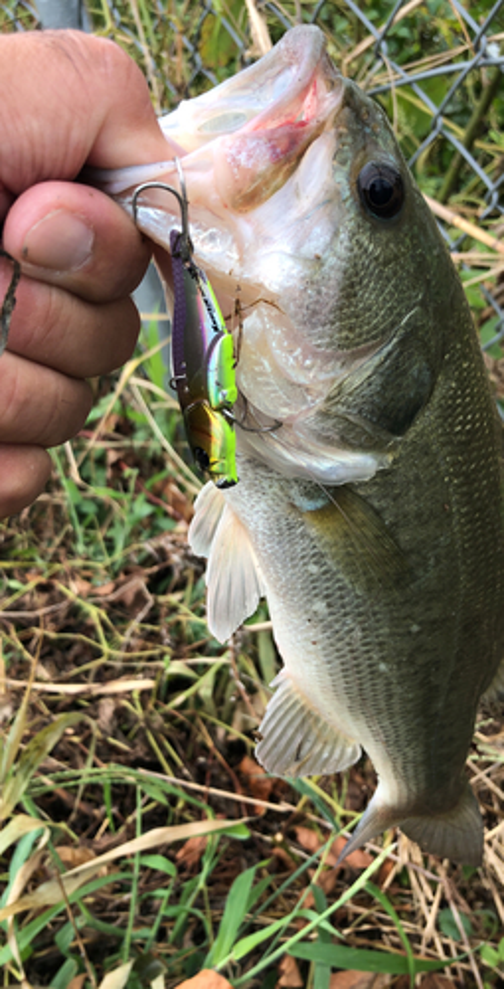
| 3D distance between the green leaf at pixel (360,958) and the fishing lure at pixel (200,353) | 28.7 centimetres |
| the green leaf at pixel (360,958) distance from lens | 37.5 centimetres |
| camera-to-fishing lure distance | 20.6 centimetres |
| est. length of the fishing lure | 7.5 centimetres |
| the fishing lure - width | 1.4 centimetres |
